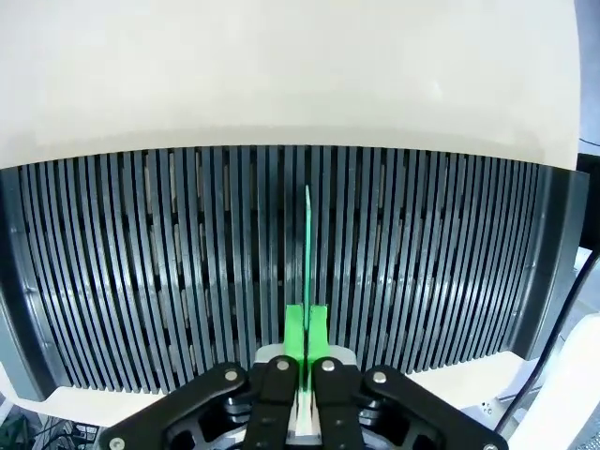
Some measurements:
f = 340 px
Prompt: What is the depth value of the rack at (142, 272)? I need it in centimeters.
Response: roughly 19.6 centimeters

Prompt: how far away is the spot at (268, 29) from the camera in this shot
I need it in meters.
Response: roughly 0.186 meters

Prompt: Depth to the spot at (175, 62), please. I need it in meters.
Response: roughly 0.183 meters

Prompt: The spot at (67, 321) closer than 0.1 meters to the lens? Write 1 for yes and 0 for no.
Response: 0

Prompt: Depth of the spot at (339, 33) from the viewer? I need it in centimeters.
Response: roughly 19.4 centimeters

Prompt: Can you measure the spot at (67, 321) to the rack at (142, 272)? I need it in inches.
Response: roughly 3.2 inches

